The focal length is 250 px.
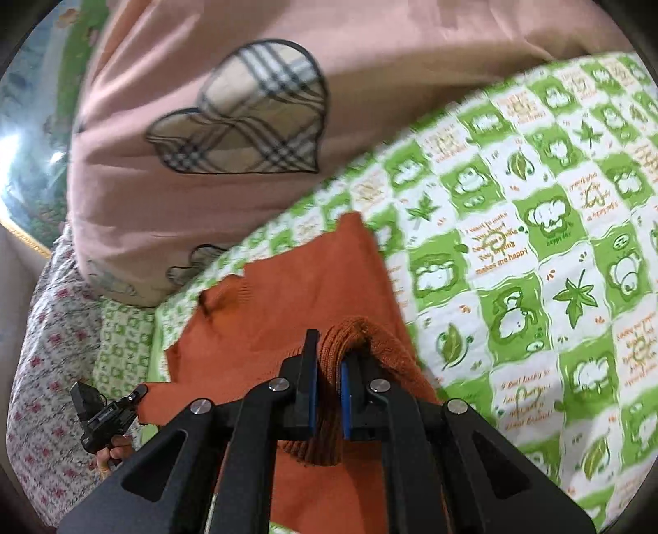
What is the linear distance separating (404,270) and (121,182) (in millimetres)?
338

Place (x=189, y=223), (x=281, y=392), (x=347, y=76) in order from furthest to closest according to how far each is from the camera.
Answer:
(x=189, y=223)
(x=347, y=76)
(x=281, y=392)

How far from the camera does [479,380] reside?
0.371 ft

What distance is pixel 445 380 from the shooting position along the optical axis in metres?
0.127

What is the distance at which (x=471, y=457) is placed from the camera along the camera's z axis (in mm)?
44

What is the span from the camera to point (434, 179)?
164 mm

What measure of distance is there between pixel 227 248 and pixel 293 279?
0.174 metres

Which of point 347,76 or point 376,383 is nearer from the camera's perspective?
point 376,383

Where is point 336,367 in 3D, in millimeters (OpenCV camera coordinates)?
(4, 37, 96)

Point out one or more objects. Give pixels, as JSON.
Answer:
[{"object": "floral fabric", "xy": [49, 349]}]

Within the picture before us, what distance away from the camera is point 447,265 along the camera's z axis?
0.141 m

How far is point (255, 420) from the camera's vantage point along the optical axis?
6.1cm

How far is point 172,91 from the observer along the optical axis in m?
0.164

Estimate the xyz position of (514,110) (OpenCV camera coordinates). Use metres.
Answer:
(0.144, -0.125, 0.124)

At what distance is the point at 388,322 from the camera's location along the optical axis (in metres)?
0.148

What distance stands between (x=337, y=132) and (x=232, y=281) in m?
0.208

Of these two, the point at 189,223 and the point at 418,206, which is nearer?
the point at 418,206

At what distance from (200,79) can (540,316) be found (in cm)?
30.8
